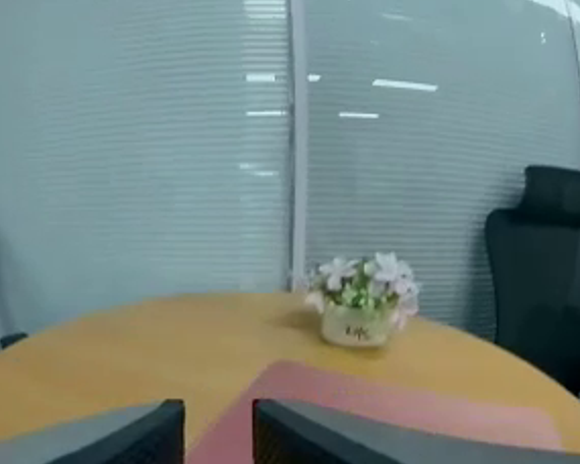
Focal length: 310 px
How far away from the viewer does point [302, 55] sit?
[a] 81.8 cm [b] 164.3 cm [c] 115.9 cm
a
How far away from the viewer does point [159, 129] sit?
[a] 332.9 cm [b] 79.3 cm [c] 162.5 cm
b
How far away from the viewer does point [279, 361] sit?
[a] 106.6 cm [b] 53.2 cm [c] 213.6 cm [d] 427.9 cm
b
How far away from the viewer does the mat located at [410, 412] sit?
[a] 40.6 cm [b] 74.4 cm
a
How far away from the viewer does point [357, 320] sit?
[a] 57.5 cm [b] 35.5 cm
a
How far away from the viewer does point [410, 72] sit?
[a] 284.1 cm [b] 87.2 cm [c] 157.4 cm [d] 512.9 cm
b
